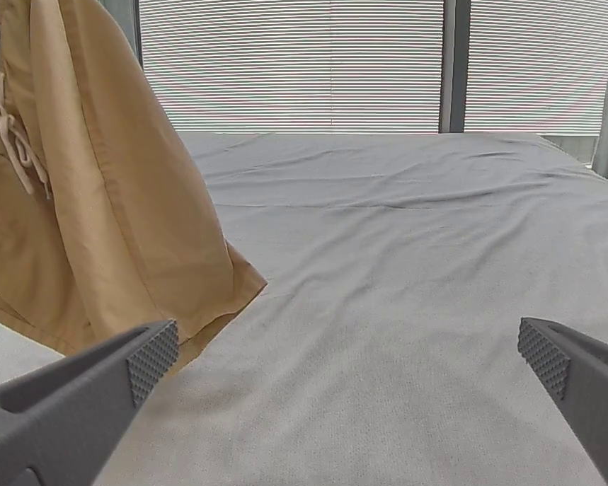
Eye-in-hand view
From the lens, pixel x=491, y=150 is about 1.14 m away.
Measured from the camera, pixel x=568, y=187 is 0.84 m away.
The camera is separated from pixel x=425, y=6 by 1.24 m.
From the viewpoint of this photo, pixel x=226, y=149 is 1.25 m away.
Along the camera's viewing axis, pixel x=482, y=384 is 0.40 m out.
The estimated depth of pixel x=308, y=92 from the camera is 1.49 m.
